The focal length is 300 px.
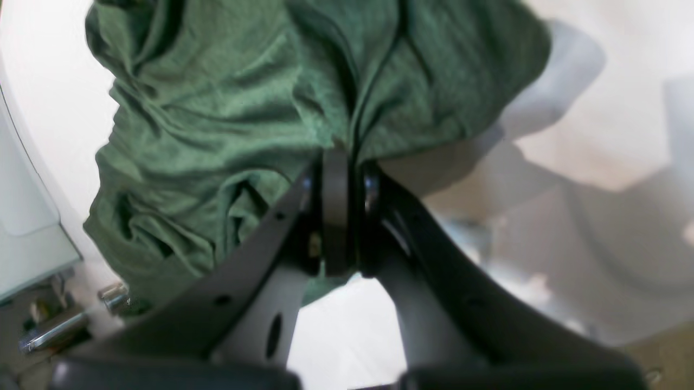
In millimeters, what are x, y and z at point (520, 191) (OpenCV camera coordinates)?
(88, -2, 150)

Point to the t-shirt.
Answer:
(217, 109)

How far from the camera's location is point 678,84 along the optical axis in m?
0.109

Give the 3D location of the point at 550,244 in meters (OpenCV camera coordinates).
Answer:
(0.102, 0.025, 0.149)

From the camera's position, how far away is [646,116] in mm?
115

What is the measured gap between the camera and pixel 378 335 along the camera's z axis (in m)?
0.238

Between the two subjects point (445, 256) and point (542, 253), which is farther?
point (542, 253)

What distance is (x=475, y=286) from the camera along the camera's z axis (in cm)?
6.1

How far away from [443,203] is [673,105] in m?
0.099

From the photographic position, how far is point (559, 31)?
12.3 cm

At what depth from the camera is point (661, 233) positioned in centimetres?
12.3

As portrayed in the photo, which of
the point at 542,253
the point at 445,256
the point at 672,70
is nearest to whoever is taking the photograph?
the point at 445,256

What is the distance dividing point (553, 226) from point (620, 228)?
25 millimetres

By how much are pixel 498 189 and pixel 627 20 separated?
0.083 metres

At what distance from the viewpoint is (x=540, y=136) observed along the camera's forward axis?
13.8 centimetres

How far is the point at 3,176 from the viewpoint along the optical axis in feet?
2.065

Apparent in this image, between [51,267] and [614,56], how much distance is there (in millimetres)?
975

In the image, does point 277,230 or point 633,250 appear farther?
point 633,250
